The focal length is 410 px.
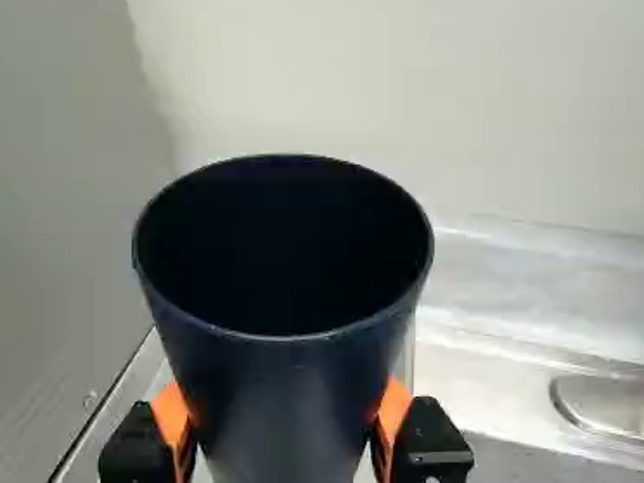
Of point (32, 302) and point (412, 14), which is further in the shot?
point (412, 14)

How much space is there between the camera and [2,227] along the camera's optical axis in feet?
0.672

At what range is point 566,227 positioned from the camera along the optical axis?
15.18 inches

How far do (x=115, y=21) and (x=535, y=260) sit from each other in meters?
0.372

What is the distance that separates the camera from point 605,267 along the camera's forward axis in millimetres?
373

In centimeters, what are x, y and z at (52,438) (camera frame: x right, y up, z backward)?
(-18.5, -13.5, -25.0)

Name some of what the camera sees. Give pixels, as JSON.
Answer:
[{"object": "very dark navy cup", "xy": [281, 428]}]

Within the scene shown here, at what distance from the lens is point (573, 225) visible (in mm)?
386

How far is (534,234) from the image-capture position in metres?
0.384

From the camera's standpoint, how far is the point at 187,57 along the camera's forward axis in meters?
0.374

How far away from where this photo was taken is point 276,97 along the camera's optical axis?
37.8cm

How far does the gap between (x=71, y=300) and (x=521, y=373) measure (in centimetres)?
37.3

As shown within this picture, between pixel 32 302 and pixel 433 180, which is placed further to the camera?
pixel 433 180

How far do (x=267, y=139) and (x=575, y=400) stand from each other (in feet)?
1.149

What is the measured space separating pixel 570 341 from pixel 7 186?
464 mm

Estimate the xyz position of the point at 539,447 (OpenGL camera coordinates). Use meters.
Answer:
(0.171, -0.163, -0.322)

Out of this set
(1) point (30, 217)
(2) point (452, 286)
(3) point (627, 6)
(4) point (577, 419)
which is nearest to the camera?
(1) point (30, 217)

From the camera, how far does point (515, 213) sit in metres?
0.391
